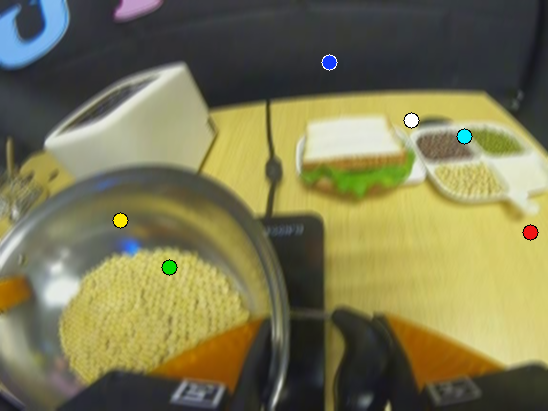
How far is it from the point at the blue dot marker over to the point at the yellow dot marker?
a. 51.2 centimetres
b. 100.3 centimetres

a

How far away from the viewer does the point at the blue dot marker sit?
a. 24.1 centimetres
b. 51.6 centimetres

b

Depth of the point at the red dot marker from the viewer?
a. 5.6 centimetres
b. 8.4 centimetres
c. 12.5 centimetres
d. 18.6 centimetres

d

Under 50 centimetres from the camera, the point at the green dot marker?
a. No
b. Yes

b

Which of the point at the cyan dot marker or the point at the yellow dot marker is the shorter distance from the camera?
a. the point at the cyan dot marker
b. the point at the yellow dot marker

b

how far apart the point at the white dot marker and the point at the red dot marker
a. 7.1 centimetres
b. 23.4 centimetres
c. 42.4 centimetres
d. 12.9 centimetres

b

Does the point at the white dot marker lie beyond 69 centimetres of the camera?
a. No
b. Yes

a

